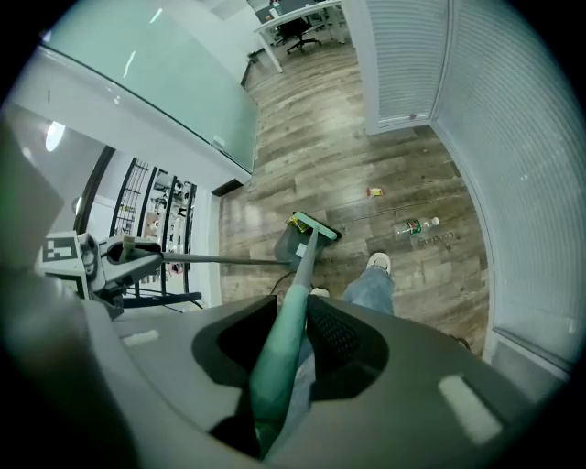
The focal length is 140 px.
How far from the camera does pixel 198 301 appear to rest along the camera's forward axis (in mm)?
897

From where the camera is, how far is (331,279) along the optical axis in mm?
658

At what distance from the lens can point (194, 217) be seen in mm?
1087

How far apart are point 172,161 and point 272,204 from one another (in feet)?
2.385

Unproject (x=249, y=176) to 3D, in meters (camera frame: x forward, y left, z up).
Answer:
(1.021, 0.349, 0.421)

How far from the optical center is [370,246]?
2.010 feet

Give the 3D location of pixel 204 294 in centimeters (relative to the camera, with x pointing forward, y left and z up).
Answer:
(89.5, 68.5, -49.8)

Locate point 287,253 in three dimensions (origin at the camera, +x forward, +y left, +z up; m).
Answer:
(0.775, 0.033, -0.134)

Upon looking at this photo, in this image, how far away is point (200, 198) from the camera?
1.114 metres

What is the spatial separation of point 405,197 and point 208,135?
1.162m

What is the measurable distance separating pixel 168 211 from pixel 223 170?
52.8cm

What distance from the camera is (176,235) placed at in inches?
165.31

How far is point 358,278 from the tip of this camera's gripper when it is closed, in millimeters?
621

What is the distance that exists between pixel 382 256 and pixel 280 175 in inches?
30.93

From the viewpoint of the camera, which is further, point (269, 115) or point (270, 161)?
point (269, 115)

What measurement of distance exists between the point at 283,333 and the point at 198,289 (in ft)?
4.001

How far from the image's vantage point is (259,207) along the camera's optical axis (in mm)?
939

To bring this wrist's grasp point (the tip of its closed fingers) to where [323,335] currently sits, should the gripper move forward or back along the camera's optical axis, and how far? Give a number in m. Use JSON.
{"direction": "back", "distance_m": 0.032}

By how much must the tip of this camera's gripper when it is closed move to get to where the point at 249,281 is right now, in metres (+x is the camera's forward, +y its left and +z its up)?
(0.756, 0.288, -0.293)

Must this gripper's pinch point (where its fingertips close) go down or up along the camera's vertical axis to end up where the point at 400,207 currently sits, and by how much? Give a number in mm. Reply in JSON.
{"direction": "up", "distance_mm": 163}

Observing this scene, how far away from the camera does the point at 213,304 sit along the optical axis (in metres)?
0.881

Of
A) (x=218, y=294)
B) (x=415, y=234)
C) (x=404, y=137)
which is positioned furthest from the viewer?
(x=218, y=294)

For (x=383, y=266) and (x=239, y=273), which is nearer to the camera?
(x=383, y=266)

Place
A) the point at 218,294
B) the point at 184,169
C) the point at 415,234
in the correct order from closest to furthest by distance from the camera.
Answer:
the point at 415,234 → the point at 184,169 → the point at 218,294

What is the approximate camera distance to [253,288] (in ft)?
2.759

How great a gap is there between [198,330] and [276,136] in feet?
4.211

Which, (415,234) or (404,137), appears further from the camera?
(404,137)
